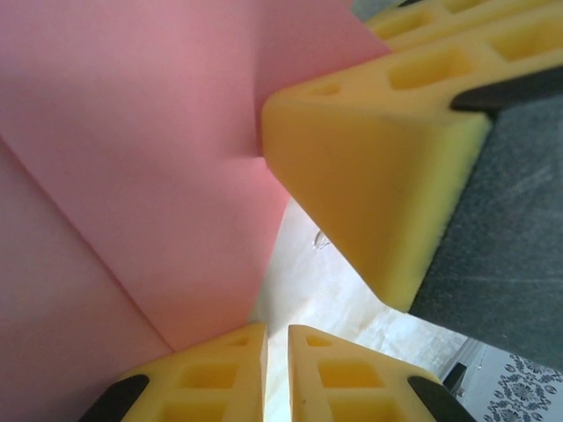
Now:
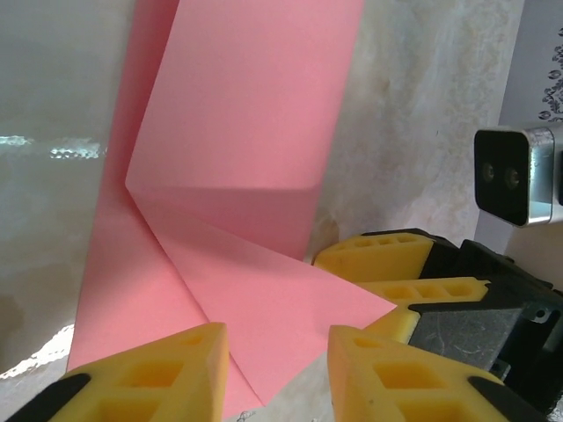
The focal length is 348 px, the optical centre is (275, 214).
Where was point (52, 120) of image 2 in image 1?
out of view
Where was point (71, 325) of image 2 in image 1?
out of view
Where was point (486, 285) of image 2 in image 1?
moved
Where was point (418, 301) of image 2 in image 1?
moved
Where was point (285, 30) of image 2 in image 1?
out of view
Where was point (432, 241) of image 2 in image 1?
moved
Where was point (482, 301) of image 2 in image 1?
moved
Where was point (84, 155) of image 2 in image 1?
out of view
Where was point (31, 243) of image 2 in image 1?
out of view
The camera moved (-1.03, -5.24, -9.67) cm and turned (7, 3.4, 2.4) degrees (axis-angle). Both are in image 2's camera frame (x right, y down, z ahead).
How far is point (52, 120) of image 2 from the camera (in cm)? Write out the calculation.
Same point in image 1: out of view, so can't triangulate
Depth ≈ 8.1 cm
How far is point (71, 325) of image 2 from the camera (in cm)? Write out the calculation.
Same point in image 1: out of view, so can't triangulate
Depth ≈ 9.6 cm
